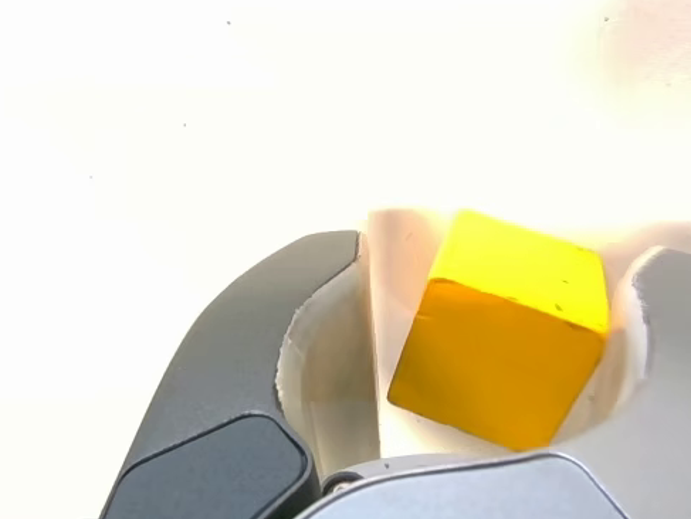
### What is the depth value of the spot at (x=304, y=149)? Roughly is fine.
157 mm or so.

### Work out how far the spot at (x=249, y=165) is from the camera's viewpoint. Roughly is fine.
I'd say 165 mm.

### How far away does the spot at (x=254, y=436) sit from the point where this was shot? Roughly is fine.
70 mm or so.

### Which is nearer to us in this shot, the spot at (x=87, y=78) or the spot at (x=667, y=47)?
The spot at (x=667, y=47), by the look of it.

### distance the spot at (x=304, y=227) and the spot at (x=231, y=326)
Roughly is fine.
Around 83 mm.

### What is the distance between the camera and the spot at (x=304, y=227)? Roughly is fine.
Roughly 169 mm from the viewpoint.

